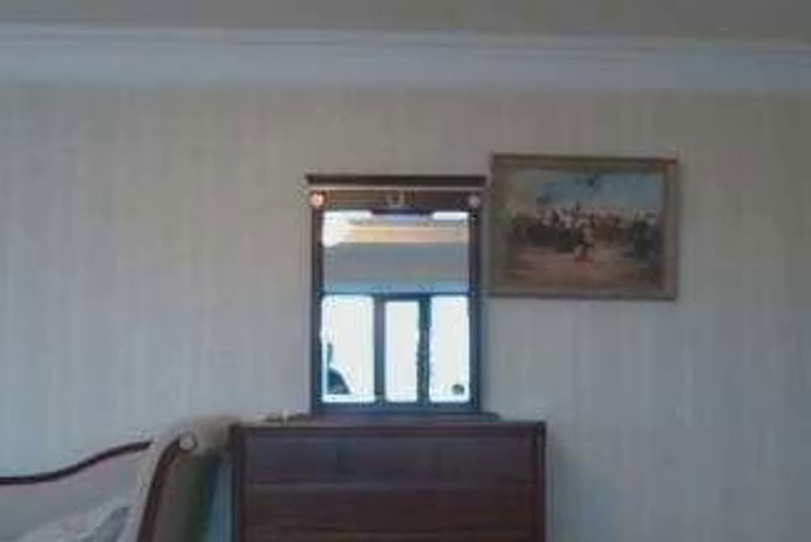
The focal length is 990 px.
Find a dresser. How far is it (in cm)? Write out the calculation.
Location: (330, 490)
Endpoints: (234, 499), (542, 477)
Apparent size = √((542 - 234)² + (499 - 477)²) = 309 px
Actual size ≈ 114.0 cm
Depth = focal length × actual size / apparent size = 990 × 114.0 / 309 = 365.2 cm
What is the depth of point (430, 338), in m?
4.136
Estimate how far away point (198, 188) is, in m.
4.115
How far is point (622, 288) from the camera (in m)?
4.225
